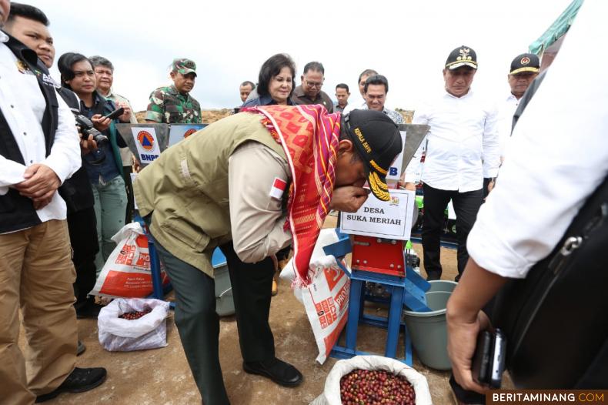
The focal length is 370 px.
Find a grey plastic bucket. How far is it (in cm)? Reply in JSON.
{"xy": [432, 326], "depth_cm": 159.8}
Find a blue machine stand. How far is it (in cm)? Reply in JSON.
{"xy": [392, 283], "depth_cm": 159.3}
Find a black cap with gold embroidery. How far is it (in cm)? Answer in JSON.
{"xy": [374, 145], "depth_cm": 118.4}
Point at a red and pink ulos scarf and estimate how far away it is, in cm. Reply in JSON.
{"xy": [306, 171], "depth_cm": 118.6}
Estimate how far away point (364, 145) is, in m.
1.196
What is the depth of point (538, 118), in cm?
61.9
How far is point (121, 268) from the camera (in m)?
1.983
